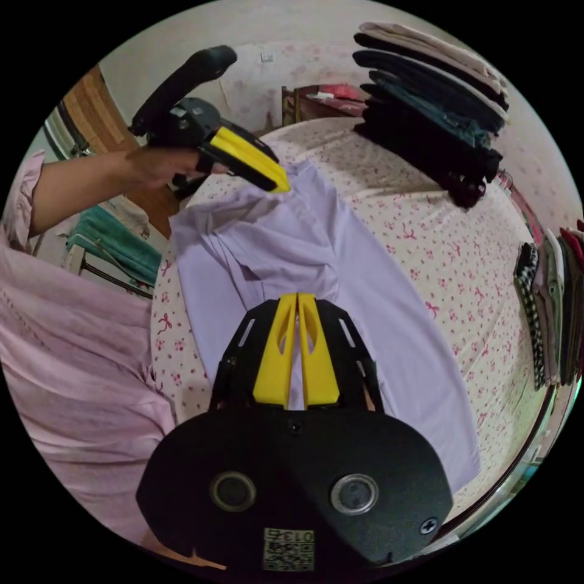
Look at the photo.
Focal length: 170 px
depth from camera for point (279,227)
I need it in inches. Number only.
11.6
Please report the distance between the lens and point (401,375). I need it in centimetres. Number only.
20.7
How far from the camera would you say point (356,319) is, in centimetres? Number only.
23.7
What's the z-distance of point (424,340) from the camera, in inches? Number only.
8.6
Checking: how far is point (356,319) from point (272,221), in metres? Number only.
0.227
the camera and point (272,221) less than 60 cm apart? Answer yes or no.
yes
